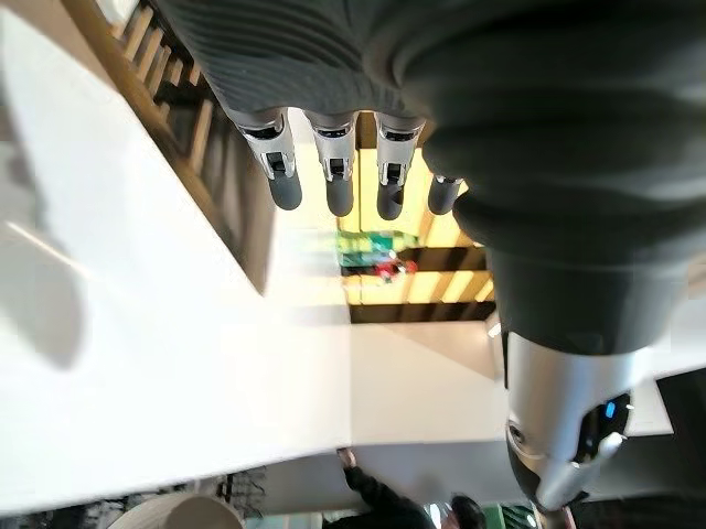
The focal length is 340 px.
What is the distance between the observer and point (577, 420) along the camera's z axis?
89 mm

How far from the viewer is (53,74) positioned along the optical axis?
0.12 m

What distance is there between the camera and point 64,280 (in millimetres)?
131

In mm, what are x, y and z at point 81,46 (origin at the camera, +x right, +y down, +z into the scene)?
(-112, -95, 137)

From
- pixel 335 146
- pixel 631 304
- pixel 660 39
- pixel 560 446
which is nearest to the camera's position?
pixel 660 39

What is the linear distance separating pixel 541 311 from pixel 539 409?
29 millimetres

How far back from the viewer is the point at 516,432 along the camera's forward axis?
9.8cm

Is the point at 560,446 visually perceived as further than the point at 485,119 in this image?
Yes

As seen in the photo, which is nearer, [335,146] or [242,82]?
[242,82]

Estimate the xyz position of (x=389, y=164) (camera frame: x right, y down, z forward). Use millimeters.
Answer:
(15, -61, 176)

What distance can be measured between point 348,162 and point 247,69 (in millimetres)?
84

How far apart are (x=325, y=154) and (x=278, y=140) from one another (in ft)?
0.08

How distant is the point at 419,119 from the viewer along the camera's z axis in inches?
4.24

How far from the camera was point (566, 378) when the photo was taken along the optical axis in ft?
0.28

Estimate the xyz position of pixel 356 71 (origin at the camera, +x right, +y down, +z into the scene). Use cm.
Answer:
(-0.1, -5.5, 8.9)

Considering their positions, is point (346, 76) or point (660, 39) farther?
point (346, 76)

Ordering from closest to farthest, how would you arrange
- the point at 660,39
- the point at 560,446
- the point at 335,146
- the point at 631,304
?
the point at 660,39 → the point at 631,304 → the point at 560,446 → the point at 335,146

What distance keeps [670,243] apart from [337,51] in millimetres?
78

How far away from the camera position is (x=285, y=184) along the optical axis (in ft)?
0.56

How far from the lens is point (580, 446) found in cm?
9.3

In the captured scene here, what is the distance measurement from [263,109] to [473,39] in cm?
6.7

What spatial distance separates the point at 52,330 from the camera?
0.13 meters
